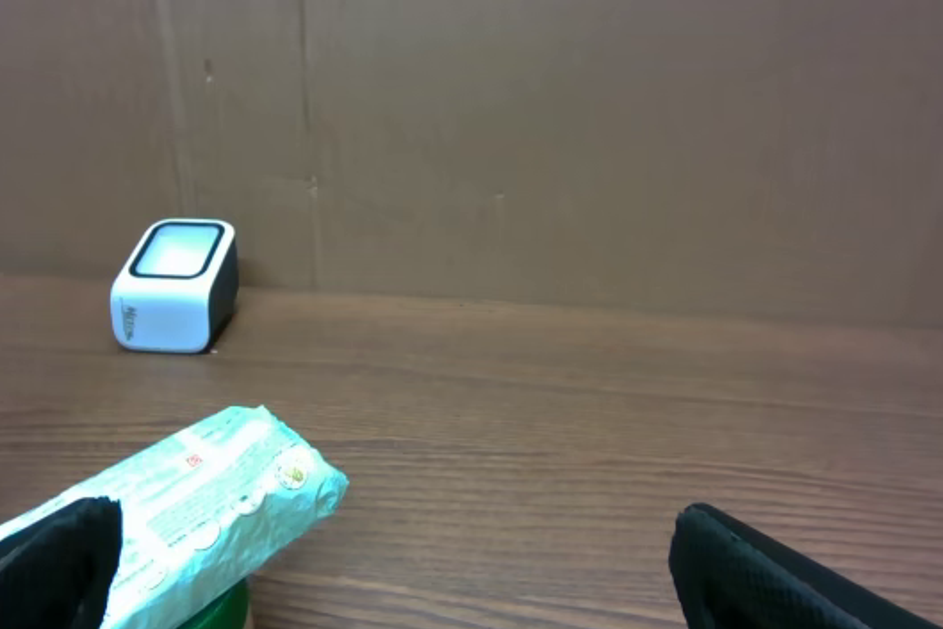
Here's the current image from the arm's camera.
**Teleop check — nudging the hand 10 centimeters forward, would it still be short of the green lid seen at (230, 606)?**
no

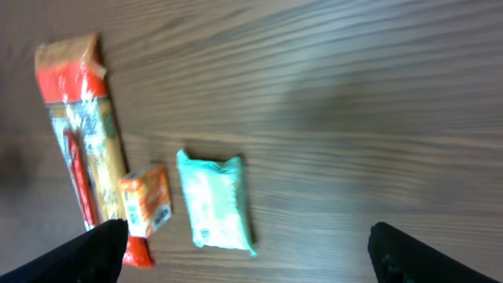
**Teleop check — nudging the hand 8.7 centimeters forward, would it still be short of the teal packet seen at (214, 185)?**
yes

